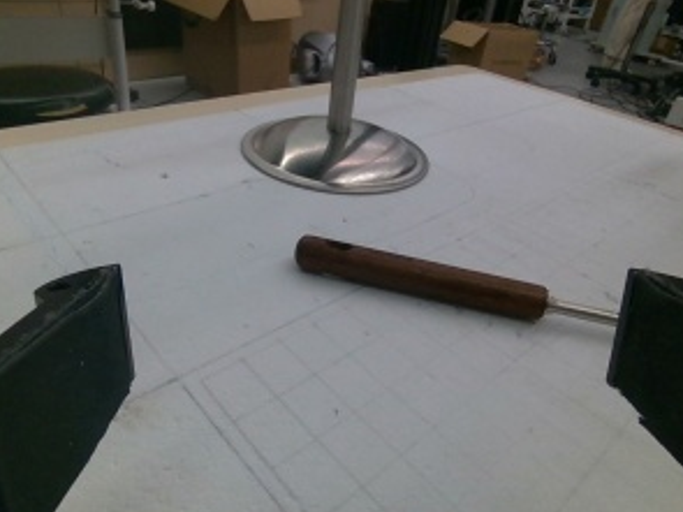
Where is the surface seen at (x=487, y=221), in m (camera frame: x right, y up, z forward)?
(0.096, 0.023, 0.338)

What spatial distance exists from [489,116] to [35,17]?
1.685 m

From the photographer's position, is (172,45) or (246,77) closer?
(246,77)

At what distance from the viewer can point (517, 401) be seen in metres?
0.208

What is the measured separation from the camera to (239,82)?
2153 mm

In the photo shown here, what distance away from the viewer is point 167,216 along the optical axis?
292 mm

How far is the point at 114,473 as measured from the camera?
0.518 feet

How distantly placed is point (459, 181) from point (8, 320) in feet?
1.002

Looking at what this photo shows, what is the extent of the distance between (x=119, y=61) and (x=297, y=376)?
1896mm

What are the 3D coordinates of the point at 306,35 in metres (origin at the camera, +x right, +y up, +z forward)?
(-0.176, 1.102, 2.514)

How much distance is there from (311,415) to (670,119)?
11.736 feet

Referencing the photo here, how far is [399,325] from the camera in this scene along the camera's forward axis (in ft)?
0.782

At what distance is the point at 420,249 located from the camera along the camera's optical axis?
29.7cm

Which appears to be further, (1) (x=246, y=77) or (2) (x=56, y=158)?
(1) (x=246, y=77)

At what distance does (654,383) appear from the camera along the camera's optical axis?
3.43 inches

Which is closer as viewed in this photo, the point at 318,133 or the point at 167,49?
the point at 318,133

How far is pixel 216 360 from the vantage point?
0.671 ft

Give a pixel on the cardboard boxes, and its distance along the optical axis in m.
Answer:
[234, 26], 2.006 m
